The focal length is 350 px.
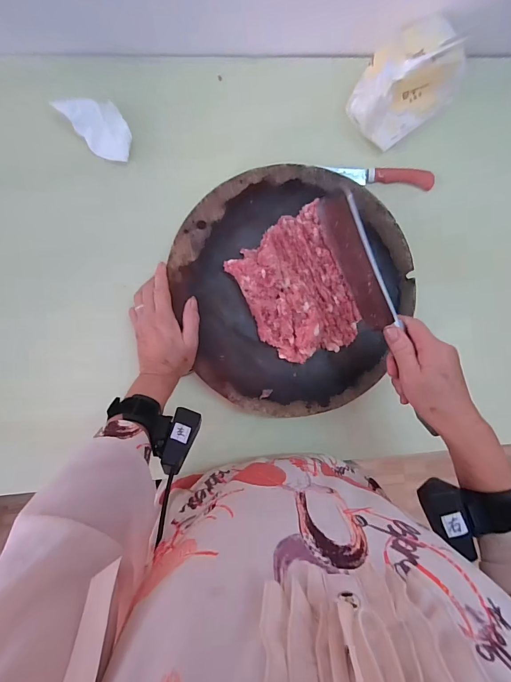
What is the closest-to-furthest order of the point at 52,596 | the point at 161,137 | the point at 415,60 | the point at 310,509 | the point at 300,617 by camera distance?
the point at 300,617
the point at 52,596
the point at 310,509
the point at 415,60
the point at 161,137

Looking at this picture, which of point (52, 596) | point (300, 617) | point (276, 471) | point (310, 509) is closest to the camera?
point (300, 617)

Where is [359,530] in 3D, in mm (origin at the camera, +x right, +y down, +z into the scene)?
(78, 143, 262)

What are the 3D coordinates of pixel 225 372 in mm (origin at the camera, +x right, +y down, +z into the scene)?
(-40, 41, 458)

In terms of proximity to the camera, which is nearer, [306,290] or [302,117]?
[306,290]

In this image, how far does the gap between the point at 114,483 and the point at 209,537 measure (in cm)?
11.2

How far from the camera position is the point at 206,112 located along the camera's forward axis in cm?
57.8

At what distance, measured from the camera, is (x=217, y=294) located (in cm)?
45.8

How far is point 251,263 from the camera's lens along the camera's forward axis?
425 mm

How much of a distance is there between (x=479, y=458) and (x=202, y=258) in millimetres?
374

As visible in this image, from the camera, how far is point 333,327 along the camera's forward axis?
1.517 ft

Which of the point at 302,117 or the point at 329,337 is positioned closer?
the point at 329,337

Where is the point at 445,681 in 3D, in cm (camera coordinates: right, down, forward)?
(8.0, 14.4, 14.7)

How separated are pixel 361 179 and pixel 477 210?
0.179 m

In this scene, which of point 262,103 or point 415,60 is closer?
point 415,60

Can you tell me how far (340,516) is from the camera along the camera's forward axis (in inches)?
11.07

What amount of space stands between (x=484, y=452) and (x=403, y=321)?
0.467ft

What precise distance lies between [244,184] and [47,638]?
0.473 metres

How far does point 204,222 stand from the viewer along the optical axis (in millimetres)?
459

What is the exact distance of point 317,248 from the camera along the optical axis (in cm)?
45.5

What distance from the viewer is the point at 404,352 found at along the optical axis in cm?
34.9

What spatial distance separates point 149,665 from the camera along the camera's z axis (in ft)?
0.553

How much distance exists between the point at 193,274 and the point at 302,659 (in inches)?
15.26
